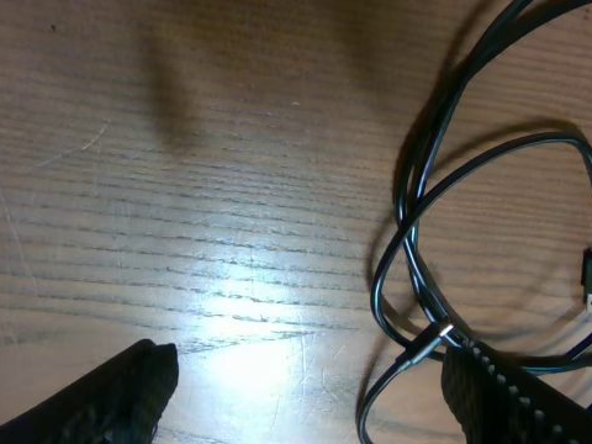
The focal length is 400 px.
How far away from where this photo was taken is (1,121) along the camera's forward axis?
13.3 centimetres

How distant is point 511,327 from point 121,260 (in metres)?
0.186

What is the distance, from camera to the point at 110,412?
0.074 m

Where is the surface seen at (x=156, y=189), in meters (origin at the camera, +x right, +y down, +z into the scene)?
(-0.051, -0.012, 0.148)

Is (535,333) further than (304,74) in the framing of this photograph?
Yes

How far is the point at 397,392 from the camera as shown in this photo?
0.667ft

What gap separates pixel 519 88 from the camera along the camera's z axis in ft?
0.504

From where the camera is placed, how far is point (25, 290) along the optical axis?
0.155m

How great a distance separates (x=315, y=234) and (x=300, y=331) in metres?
0.047

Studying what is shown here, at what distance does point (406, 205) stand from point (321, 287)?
1.99 inches

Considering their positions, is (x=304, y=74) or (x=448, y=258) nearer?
(x=304, y=74)

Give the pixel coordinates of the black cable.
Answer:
[410, 185]

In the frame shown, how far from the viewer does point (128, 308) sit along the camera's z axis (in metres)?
0.164

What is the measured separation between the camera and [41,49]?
12.8 centimetres

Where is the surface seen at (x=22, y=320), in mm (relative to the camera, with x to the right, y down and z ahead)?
(-106, 38, 159)

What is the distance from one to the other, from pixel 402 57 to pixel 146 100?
0.300ft

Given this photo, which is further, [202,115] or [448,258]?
[448,258]

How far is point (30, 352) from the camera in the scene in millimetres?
165
